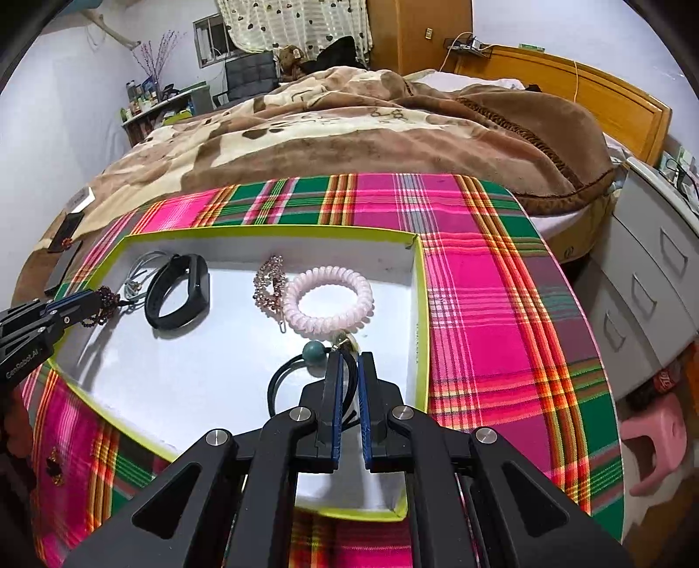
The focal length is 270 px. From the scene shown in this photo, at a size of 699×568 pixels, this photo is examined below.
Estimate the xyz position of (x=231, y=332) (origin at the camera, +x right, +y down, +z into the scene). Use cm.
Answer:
(-7.4, 2.5, 15.9)

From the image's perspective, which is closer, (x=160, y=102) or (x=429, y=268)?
(x=429, y=268)

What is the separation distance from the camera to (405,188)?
261 millimetres

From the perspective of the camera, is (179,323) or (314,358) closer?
(314,358)

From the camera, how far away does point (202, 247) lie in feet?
0.643

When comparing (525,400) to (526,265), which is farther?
(526,265)

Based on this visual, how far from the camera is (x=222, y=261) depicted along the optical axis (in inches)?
7.89

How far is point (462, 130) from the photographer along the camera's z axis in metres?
0.585

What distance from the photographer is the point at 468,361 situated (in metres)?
0.138

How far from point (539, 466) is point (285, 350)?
15.9 cm

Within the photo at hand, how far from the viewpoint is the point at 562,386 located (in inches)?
4.60

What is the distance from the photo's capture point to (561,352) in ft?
0.430

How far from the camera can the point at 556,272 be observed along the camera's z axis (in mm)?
175

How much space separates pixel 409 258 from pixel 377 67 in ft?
7.660

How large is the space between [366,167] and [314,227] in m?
0.328

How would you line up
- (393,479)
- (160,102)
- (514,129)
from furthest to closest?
1. (160,102)
2. (514,129)
3. (393,479)

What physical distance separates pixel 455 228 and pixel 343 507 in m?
0.216

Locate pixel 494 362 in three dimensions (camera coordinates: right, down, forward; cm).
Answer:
(8.5, 4.0, 13.5)

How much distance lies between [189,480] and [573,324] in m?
0.225

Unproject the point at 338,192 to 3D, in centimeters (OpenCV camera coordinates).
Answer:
(-0.9, -10.4, 26.2)

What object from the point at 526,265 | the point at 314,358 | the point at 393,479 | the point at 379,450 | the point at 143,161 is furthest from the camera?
the point at 143,161

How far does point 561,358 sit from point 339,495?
153mm

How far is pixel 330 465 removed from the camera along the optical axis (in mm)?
60
